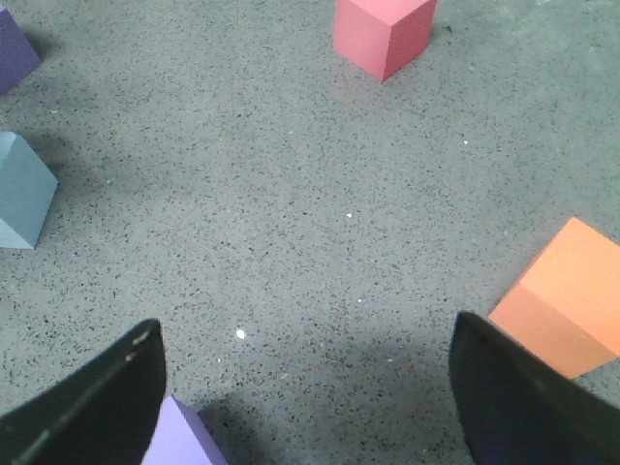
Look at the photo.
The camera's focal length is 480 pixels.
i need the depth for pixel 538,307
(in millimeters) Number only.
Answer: 272
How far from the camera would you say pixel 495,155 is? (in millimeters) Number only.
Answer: 391
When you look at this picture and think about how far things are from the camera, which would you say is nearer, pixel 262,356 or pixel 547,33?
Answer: pixel 262,356
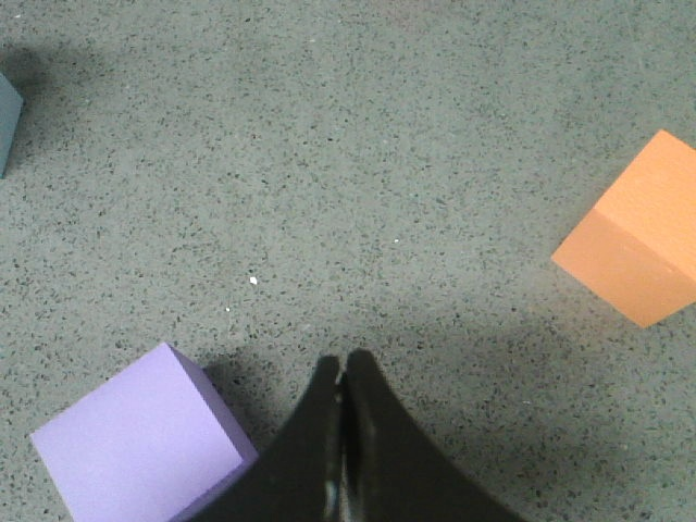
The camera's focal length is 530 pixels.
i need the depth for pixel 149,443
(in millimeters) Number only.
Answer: 209
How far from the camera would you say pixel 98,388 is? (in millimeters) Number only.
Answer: 216
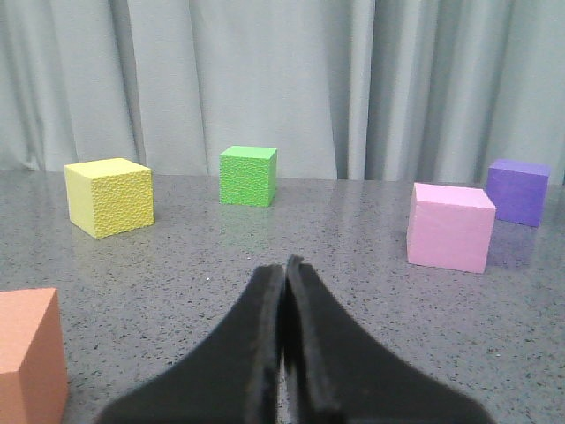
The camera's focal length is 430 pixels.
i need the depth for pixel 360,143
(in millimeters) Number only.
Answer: 654
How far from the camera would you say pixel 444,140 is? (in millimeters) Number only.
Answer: 670
